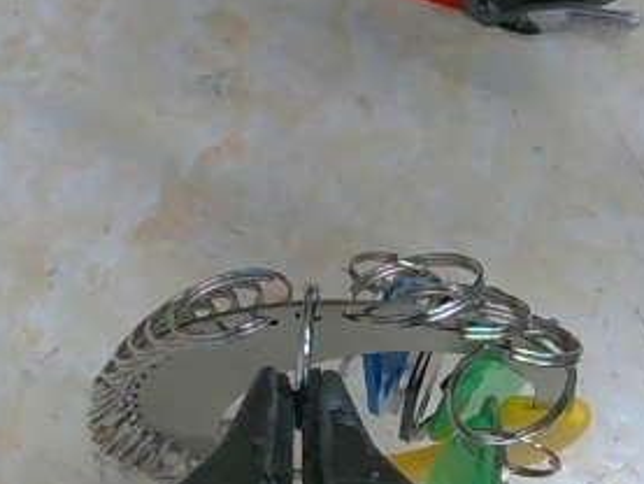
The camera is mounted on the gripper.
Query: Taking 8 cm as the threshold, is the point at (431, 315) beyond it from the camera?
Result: yes
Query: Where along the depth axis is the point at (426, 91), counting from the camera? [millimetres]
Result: Around 322 mm.
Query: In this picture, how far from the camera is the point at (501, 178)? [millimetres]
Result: I'd estimate 305 mm.
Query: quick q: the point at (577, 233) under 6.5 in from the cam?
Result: no
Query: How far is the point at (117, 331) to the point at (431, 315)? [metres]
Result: About 0.150 m.
